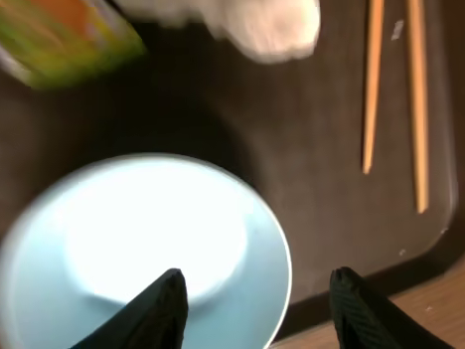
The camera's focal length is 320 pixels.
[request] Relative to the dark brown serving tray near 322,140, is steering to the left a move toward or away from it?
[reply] Away from.
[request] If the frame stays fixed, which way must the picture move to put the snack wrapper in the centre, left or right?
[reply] Right.
